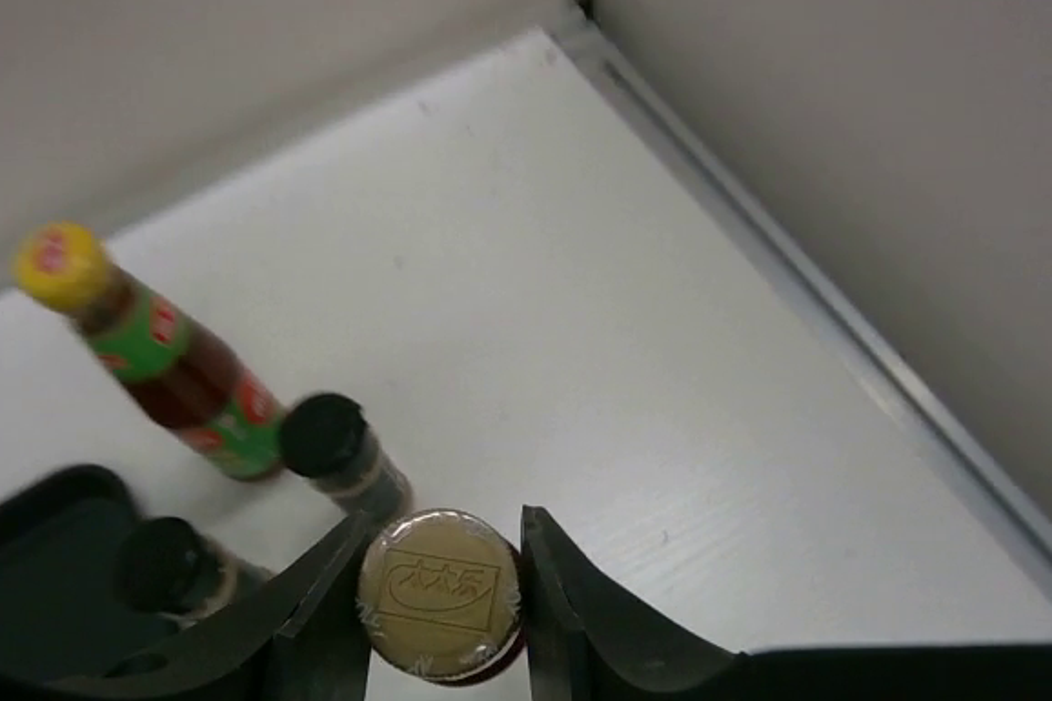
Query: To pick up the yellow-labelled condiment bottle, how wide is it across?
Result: 26 millimetres
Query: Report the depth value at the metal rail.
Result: 411 millimetres
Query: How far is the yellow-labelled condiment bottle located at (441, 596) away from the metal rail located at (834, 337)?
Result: 376 millimetres
